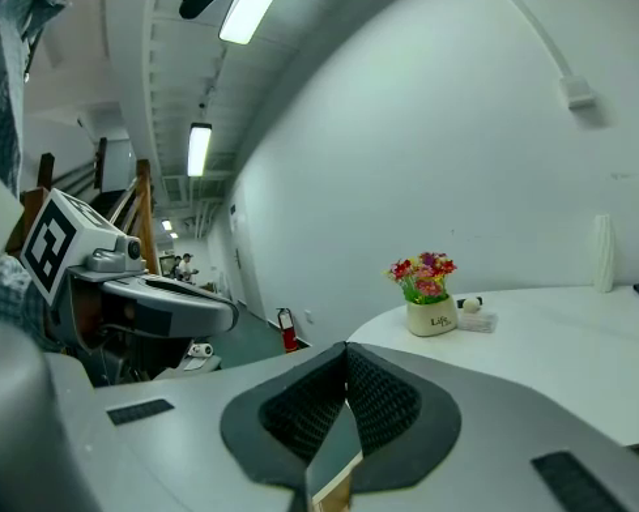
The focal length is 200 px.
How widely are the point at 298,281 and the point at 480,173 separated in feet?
4.805

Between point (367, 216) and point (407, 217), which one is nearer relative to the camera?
point (407, 217)

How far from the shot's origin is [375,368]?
8.2 cm

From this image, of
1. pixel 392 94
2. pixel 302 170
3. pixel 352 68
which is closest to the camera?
pixel 392 94

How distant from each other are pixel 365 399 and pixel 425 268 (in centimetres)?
36.3

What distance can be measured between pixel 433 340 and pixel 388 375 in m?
0.406

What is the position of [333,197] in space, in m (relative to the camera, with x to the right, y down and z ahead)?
(0.080, -0.342, 1.129)

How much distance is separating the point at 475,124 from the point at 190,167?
9.458ft

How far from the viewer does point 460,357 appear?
296mm

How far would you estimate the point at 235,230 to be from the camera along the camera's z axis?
10.589 feet

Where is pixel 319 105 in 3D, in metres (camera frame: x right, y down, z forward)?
(-0.027, -0.963, 1.081)

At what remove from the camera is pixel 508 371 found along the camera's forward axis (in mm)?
209

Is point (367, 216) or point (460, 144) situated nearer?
point (460, 144)

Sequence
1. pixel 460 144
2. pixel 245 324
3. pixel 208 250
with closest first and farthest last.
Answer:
pixel 460 144 < pixel 245 324 < pixel 208 250

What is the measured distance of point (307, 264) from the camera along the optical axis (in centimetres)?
150.1

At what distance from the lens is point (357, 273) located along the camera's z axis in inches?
42.42

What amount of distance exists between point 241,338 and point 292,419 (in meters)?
2.740

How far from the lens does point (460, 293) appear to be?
630mm

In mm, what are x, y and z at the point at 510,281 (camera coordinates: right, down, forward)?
(624, 92, 473)

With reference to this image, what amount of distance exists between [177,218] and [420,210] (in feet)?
17.835

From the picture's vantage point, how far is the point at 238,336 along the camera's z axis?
2523mm

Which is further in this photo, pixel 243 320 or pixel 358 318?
pixel 243 320

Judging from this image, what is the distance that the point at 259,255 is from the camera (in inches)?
95.33
